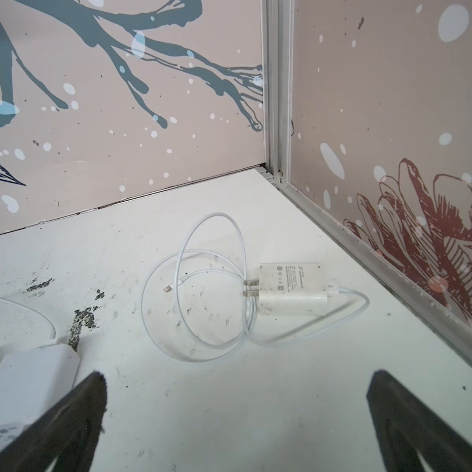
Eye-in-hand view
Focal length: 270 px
Q1. In a Cartesian frame with y pointing up over the image, would subtracting the y of the white adapter at pixel <26, 384> from the y of the white charger at pixel <288, 288> give a negative or positive number?
a) negative
b) positive
A1. b

Q2. In the camera's view, should the gripper head right or left to get from the white adapter at pixel <26, 384> to the white charger at pixel <288, 288>?
a) left
b) right
A2. b

Q3. If the white adapter at pixel <26, 384> tows the white charger at pixel <288, 288> behind it, which way is the pair heading in the image, left or right?
a) left
b) right
A3. a

